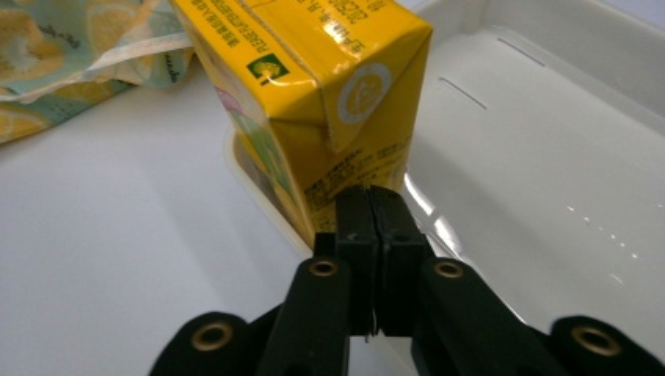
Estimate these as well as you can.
**Question:** I'd like the distance from the camera to the spot at pixel (x=646, y=43).
**Answer:** 0.175 meters

**Question:** Quick one: the spot at pixel (x=79, y=94) nearer the lens than the spot at pixel (x=358, y=220)? True or false?
**Answer:** False

**Question:** Identify the one closer to the camera: the spot at pixel (x=587, y=218) or the spot at pixel (x=214, y=141).
**Answer:** The spot at pixel (x=587, y=218)

**Question:** Which is nearer to the camera, would you say: the spot at pixel (x=363, y=130) or the spot at pixel (x=596, y=68)?
**Answer:** The spot at pixel (x=363, y=130)

**Question:** distance from the spot at pixel (x=358, y=220) to the spot at pixel (x=79, y=94)?
**Answer:** 0.208 meters

**Question:** Could you tell me how far apart the spot at pixel (x=646, y=43) and the spot at pixel (x=214, y=141) really are?
**Answer:** 0.236 meters

